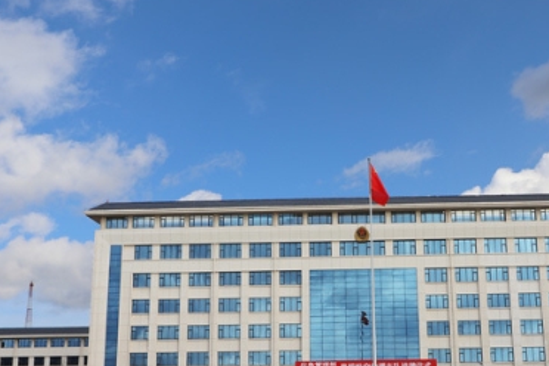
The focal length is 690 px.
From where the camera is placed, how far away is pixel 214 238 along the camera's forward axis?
2640 inches

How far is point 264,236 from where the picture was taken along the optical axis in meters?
66.3

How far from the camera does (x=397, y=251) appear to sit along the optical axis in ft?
211

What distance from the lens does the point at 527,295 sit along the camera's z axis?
2433 inches

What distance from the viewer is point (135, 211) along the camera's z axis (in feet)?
225

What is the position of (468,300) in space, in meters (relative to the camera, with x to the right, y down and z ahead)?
(18.00, 10.92, 62.41)

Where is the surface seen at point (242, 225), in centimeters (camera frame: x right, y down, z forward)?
(-302, 415, 6731)

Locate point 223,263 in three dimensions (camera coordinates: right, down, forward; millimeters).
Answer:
(-4805, 7746, 66330)

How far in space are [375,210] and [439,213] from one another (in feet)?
19.9

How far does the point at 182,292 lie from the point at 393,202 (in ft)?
71.7

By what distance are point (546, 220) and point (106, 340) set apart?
141 ft

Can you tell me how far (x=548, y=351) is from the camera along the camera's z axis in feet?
198

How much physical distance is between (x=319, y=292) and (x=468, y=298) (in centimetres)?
1389

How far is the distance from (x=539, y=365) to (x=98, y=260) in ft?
139

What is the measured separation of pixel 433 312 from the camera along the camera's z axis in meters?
62.3

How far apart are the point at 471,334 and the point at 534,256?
944 cm

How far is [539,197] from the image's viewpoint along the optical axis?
64.3m

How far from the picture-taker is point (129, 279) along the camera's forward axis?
67.3 meters
